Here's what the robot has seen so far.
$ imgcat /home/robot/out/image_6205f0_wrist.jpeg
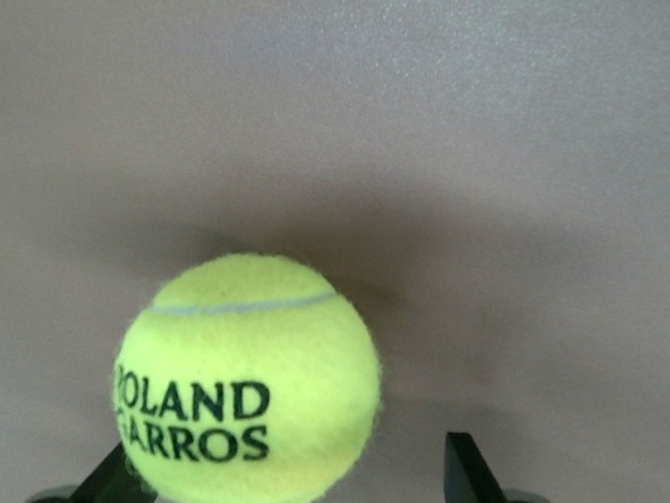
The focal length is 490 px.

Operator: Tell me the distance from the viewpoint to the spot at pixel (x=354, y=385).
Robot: 10.8 cm
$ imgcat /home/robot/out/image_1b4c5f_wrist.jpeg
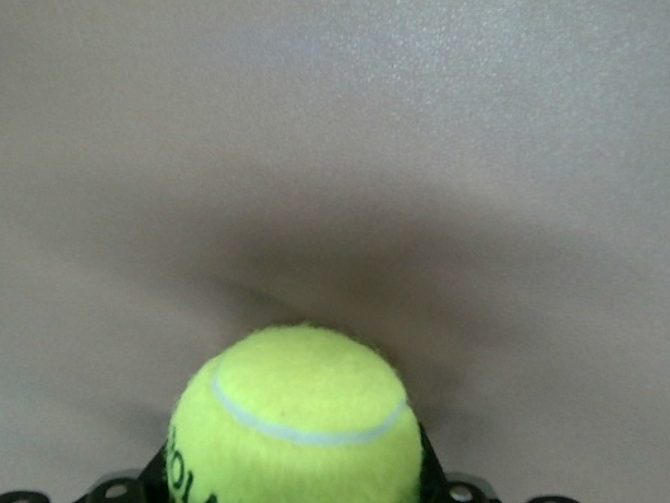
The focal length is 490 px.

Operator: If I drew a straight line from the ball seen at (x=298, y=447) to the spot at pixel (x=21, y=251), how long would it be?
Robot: 11.7 cm
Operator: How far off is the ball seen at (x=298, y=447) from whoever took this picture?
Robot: 10.5 cm
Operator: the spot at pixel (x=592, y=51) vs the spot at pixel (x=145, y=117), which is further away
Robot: the spot at pixel (x=145, y=117)
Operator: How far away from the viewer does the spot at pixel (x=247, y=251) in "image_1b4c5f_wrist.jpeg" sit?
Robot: 14.8 cm
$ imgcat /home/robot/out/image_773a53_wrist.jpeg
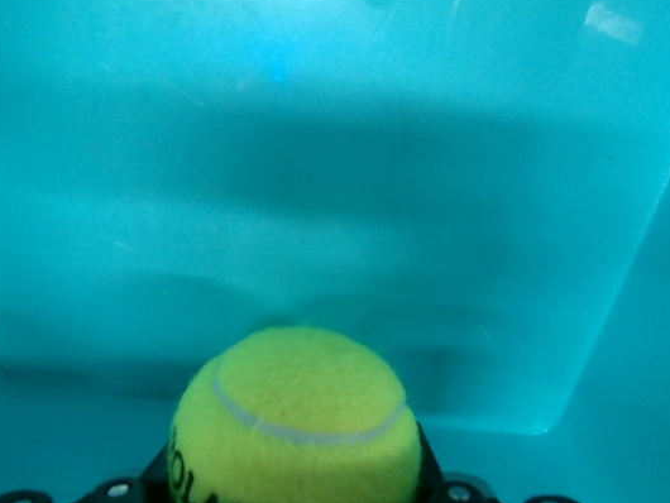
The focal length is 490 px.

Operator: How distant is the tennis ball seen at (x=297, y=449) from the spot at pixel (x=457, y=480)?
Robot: 4.2 cm
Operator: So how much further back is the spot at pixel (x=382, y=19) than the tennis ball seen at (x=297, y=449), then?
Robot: 3.4 cm
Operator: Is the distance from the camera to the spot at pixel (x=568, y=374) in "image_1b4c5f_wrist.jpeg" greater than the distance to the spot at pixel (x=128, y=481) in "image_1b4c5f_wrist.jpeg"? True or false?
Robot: true
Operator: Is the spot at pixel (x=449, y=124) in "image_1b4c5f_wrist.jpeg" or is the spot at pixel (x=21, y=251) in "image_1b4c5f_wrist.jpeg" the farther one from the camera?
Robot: the spot at pixel (x=21, y=251) in "image_1b4c5f_wrist.jpeg"
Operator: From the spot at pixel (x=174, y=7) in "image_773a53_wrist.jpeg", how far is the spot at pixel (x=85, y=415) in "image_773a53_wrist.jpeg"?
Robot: 13.9 cm
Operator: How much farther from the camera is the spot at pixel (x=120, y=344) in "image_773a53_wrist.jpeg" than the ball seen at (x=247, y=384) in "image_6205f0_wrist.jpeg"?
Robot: 7.4 cm
